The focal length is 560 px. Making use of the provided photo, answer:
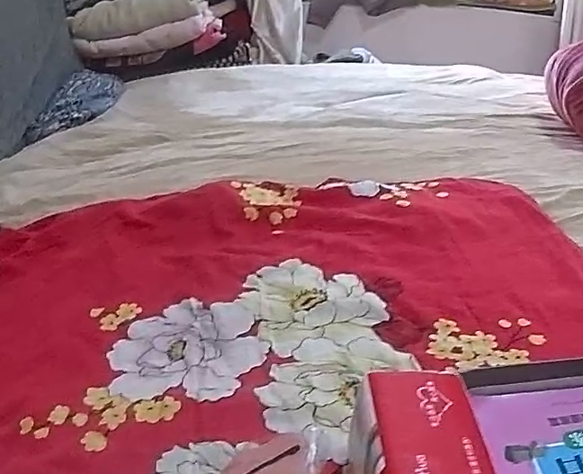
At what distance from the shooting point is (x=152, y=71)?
6.367 feet

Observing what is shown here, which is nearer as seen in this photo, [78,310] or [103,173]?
[78,310]

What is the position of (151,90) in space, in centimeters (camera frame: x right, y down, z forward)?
(-43.7, -47.1, 166.0)

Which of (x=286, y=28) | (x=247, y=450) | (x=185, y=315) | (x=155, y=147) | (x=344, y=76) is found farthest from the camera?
(x=286, y=28)

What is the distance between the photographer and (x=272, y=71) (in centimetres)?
175.5

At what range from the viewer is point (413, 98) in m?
1.41

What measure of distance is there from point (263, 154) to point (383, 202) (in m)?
0.34

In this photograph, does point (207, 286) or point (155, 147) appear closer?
point (207, 286)

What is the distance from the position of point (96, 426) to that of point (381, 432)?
0.26 m

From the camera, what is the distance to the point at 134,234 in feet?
2.40

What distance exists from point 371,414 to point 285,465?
0.06 m

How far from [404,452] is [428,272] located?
1.156 feet

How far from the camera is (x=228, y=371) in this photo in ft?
1.61

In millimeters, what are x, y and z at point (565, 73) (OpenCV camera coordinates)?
(569, -380, 1054)

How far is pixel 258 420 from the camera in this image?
0.42 metres

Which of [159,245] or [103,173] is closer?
[159,245]

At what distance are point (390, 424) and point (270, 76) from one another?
153.6 centimetres

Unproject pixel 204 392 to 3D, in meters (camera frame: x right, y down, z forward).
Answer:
(-0.076, 0.131, 0.455)

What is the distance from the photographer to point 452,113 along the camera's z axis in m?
1.27

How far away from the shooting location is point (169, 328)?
21.95 inches

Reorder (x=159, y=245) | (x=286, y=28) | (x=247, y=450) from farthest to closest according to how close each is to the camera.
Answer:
(x=286, y=28)
(x=159, y=245)
(x=247, y=450)

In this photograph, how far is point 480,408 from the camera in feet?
1.36

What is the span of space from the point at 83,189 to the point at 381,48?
7.678 ft
